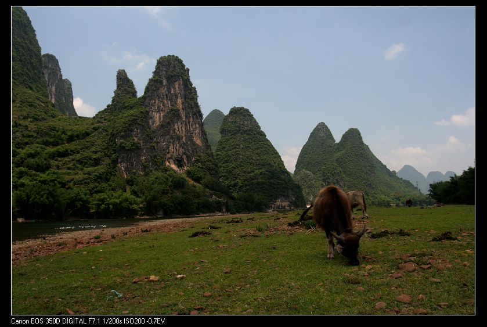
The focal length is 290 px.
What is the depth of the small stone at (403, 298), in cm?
498.8
